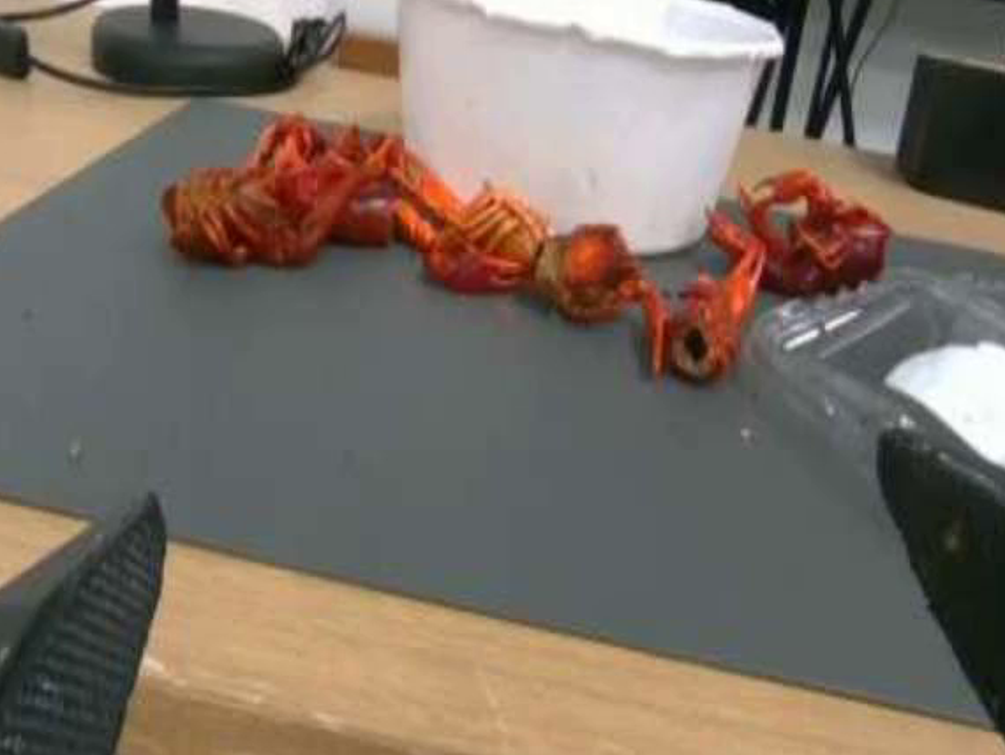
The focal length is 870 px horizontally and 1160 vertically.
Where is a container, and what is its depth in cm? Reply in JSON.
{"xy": [588, 92], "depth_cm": 41.0}
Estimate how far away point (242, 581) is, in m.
0.237
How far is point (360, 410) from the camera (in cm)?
30.9
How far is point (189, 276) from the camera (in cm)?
37.6
